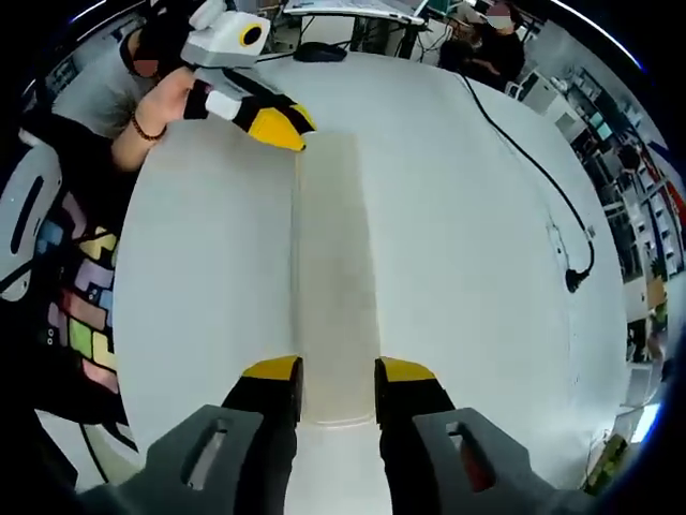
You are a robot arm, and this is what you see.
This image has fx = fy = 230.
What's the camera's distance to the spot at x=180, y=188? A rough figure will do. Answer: It's about 189 mm away.
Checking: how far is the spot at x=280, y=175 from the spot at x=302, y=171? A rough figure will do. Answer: Somewhere around 44 mm.
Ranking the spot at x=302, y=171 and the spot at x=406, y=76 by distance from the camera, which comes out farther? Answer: The spot at x=406, y=76 is the farther one.
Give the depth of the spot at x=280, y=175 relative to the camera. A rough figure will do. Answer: Depth: 203 mm.
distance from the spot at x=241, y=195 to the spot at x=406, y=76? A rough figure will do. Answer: Best guess: 373 mm.
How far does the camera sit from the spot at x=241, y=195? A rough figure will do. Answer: Approximately 192 mm.
